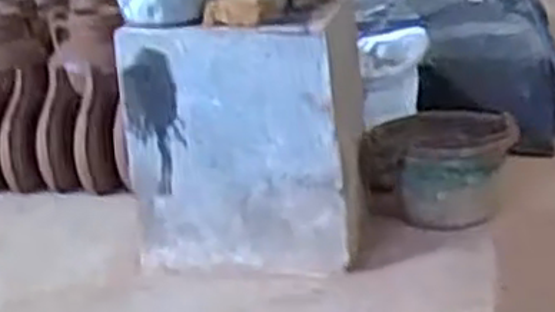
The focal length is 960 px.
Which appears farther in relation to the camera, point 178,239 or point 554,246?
point 178,239

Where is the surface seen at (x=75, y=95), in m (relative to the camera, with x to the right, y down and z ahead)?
(-0.435, -0.130, 2.045)

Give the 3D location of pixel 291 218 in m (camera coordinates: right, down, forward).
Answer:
(0.021, 0.099, 1.535)

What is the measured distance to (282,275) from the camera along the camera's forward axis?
5.035 feet

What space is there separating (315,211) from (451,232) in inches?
10.94

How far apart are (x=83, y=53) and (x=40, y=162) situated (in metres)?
0.265

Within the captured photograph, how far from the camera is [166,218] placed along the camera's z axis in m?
1.598

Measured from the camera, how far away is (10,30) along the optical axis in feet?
7.790

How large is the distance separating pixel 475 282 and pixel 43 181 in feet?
3.138

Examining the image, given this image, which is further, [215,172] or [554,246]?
[215,172]

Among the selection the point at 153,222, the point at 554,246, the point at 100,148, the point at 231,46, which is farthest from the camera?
the point at 100,148

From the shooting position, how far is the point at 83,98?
80.68 inches

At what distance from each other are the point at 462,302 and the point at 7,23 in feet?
4.589

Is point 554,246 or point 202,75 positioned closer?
point 554,246

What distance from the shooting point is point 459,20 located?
222.1cm

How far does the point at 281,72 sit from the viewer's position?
1470 mm

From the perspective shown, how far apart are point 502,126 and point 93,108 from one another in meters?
0.861

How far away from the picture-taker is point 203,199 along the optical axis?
1.551m

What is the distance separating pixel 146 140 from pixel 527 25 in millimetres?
1053

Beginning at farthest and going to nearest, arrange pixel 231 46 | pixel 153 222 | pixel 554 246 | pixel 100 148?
pixel 100 148
pixel 153 222
pixel 231 46
pixel 554 246

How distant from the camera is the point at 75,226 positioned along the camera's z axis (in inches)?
72.07

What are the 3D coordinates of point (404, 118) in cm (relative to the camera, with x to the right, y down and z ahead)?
(23.6, -7.1, 180.6)

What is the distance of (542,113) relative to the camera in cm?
199.7
